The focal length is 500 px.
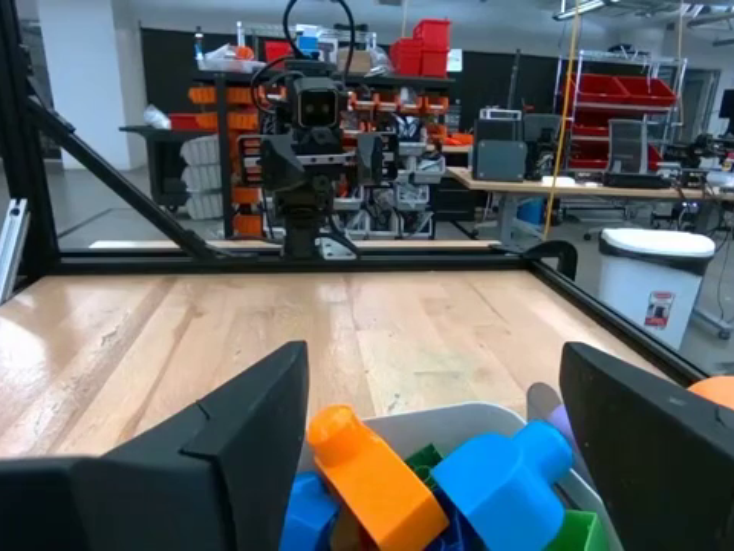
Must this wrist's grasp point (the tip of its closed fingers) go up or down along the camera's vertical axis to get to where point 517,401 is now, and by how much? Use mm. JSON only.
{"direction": "down", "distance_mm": 91}

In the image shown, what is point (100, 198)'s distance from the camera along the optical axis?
461.7cm

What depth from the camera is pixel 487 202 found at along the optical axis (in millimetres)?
4309

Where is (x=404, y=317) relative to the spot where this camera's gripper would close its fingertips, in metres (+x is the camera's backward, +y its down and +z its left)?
(-0.487, 0.031, -0.030)

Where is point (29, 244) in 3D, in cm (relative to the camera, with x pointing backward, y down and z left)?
(-67.3, -4.2, 44.7)

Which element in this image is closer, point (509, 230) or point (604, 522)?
point (604, 522)

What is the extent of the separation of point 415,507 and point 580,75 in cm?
524.5

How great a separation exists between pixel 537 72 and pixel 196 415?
5.43 metres

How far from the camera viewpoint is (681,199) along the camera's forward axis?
2315mm

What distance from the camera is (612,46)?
4.84m

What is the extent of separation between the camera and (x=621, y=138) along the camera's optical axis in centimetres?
342.9

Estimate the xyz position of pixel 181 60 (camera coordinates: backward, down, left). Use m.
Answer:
(-4.350, -1.861, 1.604)

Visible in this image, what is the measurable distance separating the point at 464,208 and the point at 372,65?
2.27 meters

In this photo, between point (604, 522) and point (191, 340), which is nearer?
point (604, 522)

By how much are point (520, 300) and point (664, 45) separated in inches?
218.87

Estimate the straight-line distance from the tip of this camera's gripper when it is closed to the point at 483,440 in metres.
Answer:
0.15

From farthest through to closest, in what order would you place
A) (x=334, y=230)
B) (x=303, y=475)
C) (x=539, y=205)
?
(x=539, y=205) → (x=334, y=230) → (x=303, y=475)

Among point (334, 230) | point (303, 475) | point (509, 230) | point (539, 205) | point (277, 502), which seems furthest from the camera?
point (539, 205)

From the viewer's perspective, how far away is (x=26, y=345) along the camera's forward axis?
1.666ft

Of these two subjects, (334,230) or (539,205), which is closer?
(334,230)

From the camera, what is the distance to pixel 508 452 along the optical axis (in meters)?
0.21

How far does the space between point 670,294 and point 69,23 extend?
196.11 inches

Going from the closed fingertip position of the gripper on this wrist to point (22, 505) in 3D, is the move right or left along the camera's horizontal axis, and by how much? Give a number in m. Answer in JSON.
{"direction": "left", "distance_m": 0.040}

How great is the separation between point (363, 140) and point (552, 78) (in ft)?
16.46

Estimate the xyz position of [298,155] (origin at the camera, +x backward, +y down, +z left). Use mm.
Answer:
(-555, -134, 75)

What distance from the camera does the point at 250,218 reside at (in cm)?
283.6

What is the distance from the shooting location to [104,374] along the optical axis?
457 millimetres
